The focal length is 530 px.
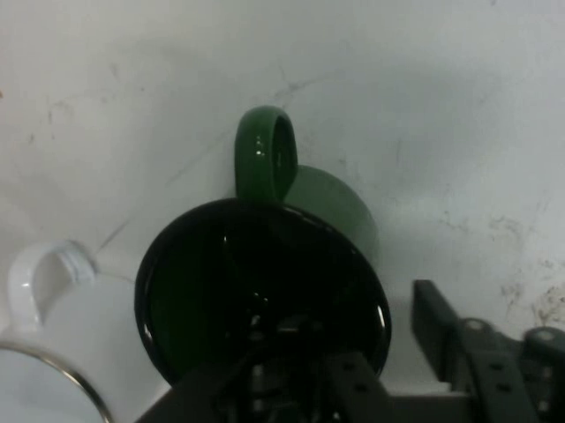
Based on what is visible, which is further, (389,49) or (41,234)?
(41,234)

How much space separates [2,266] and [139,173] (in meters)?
0.108

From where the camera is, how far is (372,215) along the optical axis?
256mm

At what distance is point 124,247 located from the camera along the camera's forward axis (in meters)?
0.291

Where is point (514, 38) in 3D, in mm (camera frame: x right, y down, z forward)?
(95, -71, 221)

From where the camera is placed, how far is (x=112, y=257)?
0.964 feet

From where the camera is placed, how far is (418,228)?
0.839ft

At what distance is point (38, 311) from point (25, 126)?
0.320ft

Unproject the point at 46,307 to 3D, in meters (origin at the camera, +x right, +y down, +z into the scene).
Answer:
(-0.111, 0.045, 0.253)

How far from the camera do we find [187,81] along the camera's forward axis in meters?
0.253

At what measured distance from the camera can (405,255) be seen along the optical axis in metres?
0.261

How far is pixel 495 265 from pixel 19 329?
22.0cm

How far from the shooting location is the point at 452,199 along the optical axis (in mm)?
248

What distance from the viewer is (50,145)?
278 mm

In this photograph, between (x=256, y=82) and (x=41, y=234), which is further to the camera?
(x=41, y=234)

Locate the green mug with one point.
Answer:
(266, 300)

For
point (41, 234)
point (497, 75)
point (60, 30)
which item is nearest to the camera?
point (497, 75)

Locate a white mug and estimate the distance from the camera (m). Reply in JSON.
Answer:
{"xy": [53, 345], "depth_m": 0.237}

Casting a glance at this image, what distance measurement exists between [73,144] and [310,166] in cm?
12.3
